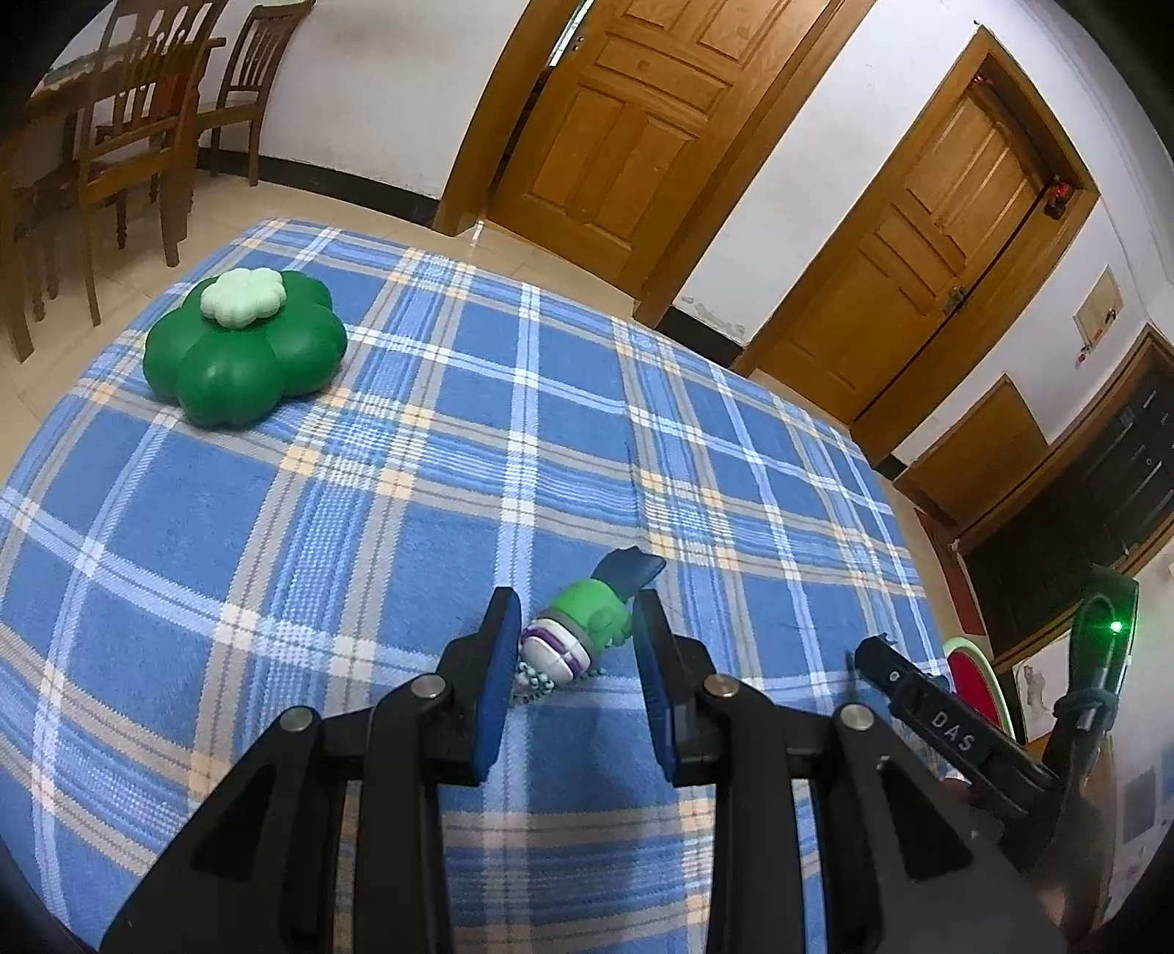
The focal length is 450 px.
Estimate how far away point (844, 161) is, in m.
1.058
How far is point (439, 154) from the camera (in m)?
1.293
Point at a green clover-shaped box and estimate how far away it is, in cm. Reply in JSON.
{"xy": [226, 376], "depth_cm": 12.1}
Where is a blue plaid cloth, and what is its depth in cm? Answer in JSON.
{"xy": [205, 531], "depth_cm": 10.9}
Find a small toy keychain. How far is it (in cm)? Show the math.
Position in the image: (585, 621)
Opposite edges: (557, 595), (609, 646)
Apparent size = √((609 − 557)² + (646 − 595)²) = 73 px
Physical size ≈ 2.0 cm
Distance from the camera = focal length × physical size ÷ apparent size = 450 × 2.0 ÷ 73 = 12.3 cm
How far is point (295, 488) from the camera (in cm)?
13.5
